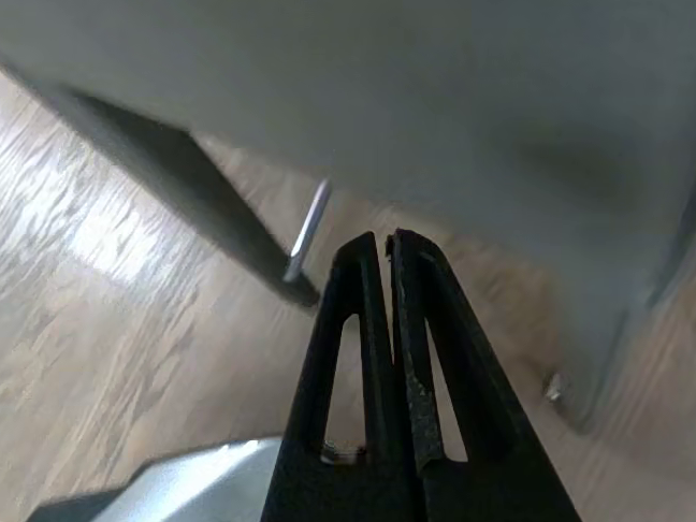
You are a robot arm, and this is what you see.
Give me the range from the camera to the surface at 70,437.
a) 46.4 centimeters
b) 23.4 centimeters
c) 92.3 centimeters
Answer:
c
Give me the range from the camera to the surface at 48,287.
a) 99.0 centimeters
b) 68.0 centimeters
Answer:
a
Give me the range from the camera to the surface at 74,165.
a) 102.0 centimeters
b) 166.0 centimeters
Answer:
a
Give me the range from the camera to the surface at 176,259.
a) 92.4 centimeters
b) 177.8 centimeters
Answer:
a
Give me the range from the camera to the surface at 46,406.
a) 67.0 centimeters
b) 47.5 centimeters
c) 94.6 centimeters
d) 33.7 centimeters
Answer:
c
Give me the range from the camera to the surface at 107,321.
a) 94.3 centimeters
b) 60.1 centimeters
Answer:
a
